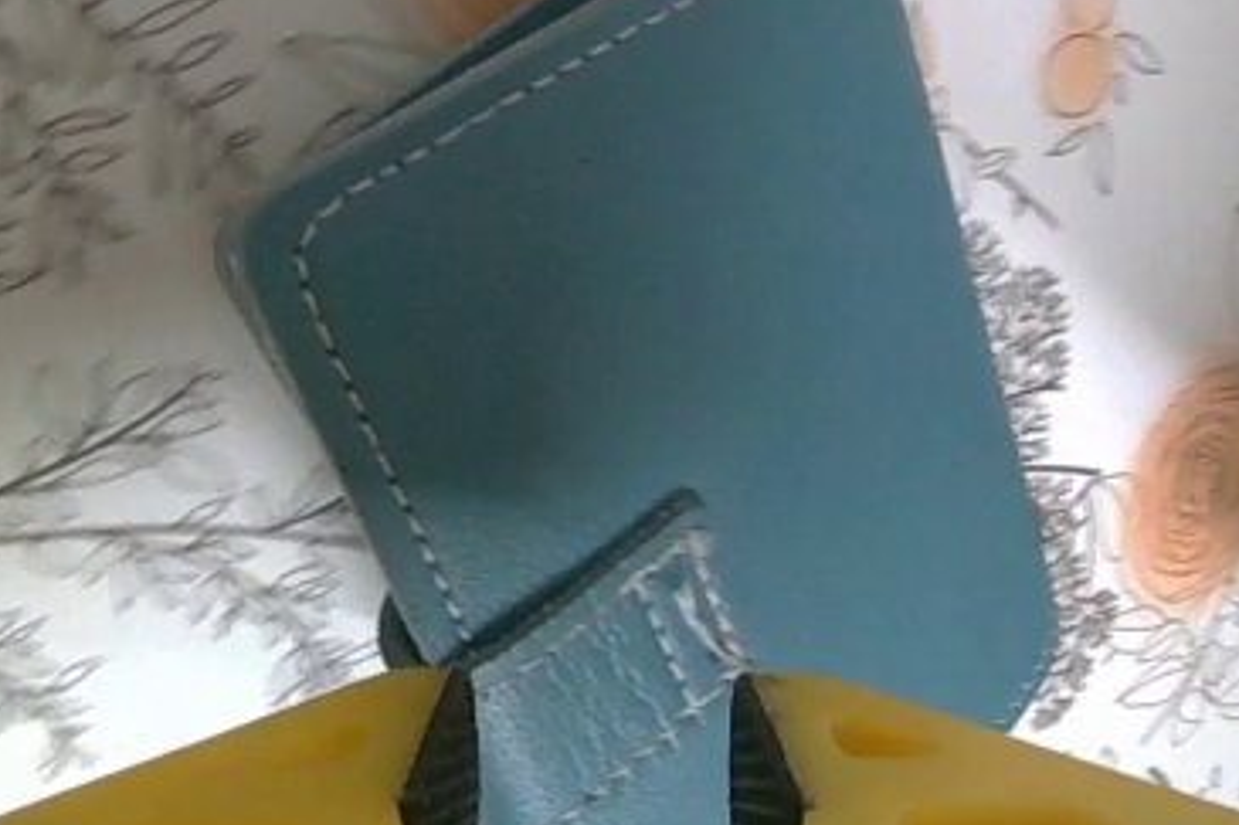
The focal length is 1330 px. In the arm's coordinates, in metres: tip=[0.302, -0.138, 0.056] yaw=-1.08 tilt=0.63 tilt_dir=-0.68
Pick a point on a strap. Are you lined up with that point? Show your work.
Strap: pixel (622, 670)
Where the gripper would land if lowered straight down: (501, 642)
Gap right in the image ≈ 0.012 m
Gap up in the image ≈ -0.007 m
Image right, in the arm's axes = (cos(yaw), sin(yaw)) = (cos(-1.08), sin(-1.08)) = (0.471, -0.882)
Image up, in the arm's axes = (-sin(yaw), cos(yaw)) = (0.882, 0.471)
Move = gap right × image right + gap up × image up = 0.012 × (0.471, -0.882) + (-0.007) × (0.882, 0.471) = (-0.001, -0.014) m
New position = tip + move = (0.302, -0.138) + (-0.001, -0.014) = (0.301, -0.152) m
Distance to move = √((-0.001)² + (-0.014)²) = 0.014 m
Lined up (within 0.02 m)? 0.014 < 0.02, so yes
